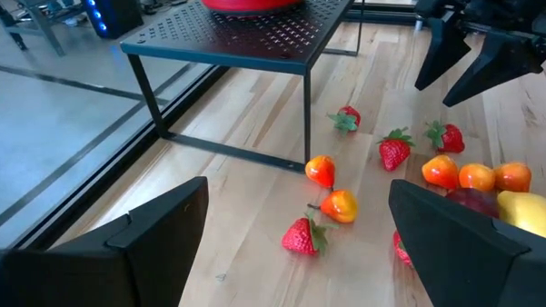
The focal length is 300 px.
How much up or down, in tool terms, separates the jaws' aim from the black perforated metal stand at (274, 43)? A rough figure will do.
5 centimeters up
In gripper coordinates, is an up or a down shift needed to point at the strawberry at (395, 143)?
Down
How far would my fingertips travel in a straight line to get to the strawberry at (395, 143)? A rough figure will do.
25 centimeters
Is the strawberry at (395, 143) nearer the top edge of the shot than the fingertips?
Yes
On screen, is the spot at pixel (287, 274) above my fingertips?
No
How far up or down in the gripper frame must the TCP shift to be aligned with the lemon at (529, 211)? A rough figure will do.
8 centimeters down
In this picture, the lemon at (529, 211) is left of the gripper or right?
Right
